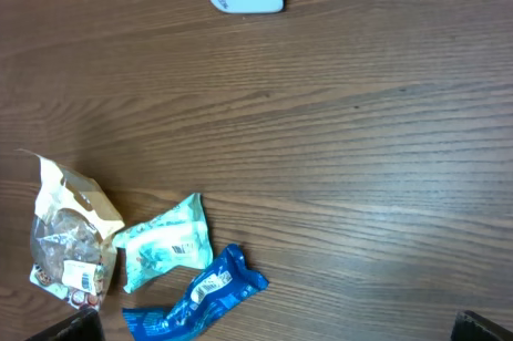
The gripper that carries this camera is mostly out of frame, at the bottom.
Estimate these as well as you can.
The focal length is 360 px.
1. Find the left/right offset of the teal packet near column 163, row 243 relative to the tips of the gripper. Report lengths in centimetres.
Left 12.4 centimetres.
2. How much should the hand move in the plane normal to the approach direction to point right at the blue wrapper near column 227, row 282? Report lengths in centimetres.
Left 5.0 centimetres / down 16.3 centimetres.
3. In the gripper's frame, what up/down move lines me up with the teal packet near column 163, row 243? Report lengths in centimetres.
Down 13.8 centimetres.
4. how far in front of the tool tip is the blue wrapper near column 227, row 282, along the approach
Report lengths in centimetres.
22.9 centimetres.
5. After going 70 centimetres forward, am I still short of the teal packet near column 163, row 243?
No.
